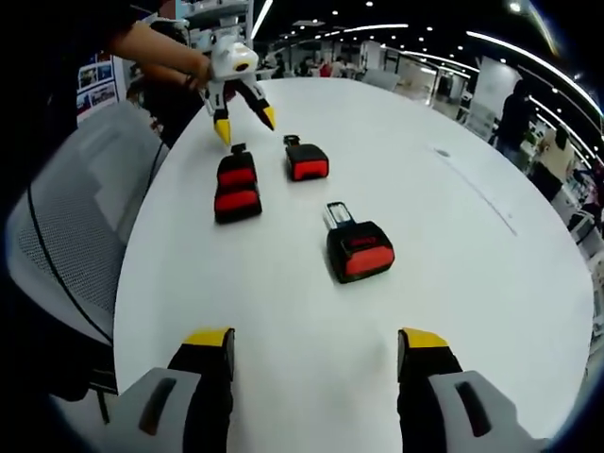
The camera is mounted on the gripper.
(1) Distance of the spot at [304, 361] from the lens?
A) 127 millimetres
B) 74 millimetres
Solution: A) 127 millimetres
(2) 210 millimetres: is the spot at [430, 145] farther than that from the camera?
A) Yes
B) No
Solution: A) Yes
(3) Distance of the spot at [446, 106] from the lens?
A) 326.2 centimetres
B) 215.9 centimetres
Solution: A) 326.2 centimetres
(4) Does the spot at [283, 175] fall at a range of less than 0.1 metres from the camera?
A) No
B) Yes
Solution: A) No
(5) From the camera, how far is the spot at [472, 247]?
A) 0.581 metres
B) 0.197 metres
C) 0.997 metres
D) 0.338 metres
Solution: B) 0.197 metres
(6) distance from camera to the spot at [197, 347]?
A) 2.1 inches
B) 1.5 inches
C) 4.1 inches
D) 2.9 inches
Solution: D) 2.9 inches
